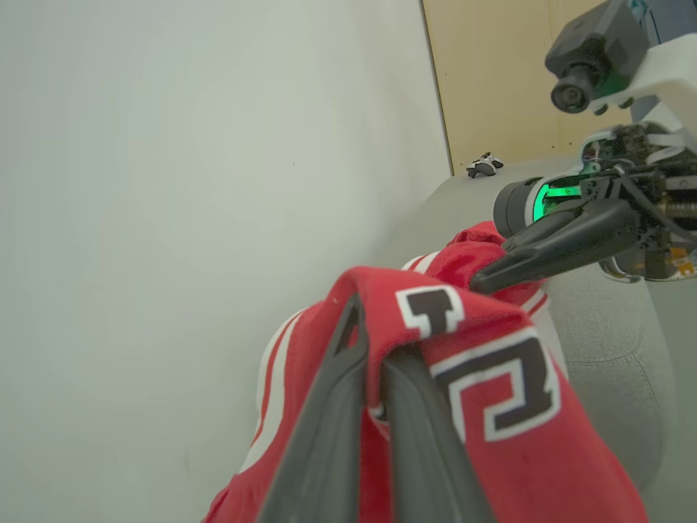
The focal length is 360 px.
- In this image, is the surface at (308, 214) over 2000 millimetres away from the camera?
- No.
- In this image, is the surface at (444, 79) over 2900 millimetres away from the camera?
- No.
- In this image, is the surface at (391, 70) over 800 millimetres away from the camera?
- Yes.
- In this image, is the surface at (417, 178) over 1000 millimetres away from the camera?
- Yes.
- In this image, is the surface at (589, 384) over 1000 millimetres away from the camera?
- No.
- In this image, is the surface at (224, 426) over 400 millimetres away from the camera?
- Yes.
